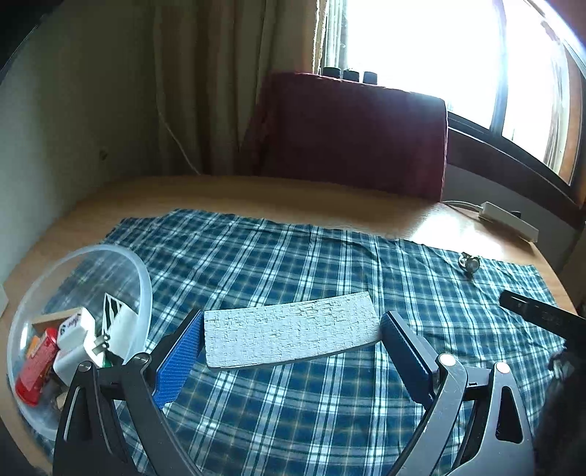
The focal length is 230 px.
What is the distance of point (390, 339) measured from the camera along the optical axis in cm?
9.3

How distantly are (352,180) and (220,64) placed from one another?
0.46 meters

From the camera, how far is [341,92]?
1.288 ft

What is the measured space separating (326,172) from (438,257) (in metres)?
0.31

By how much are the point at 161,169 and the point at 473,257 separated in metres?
0.83

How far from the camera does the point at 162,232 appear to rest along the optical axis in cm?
27.8

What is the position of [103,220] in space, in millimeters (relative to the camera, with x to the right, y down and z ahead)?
(-351, -51, 304)

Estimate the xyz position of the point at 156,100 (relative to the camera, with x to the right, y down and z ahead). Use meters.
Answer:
(-0.414, -0.449, 0.477)

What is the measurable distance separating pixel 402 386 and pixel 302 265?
15.9 centimetres

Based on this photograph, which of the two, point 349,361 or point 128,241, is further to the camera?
point 128,241

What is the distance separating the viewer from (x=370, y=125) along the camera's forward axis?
1.324 feet

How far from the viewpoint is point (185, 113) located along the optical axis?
20.78 inches

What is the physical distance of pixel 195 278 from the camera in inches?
8.55

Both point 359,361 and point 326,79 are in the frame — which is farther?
point 326,79

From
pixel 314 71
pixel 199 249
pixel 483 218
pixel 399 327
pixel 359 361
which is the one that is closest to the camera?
pixel 399 327

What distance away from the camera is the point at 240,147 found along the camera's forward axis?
55.5 centimetres

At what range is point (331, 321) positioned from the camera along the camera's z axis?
10.5 cm

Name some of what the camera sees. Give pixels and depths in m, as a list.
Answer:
- flat white textured slab (291, 334): 0.100 m
- blue plaid cloth (293, 256): 0.252 m
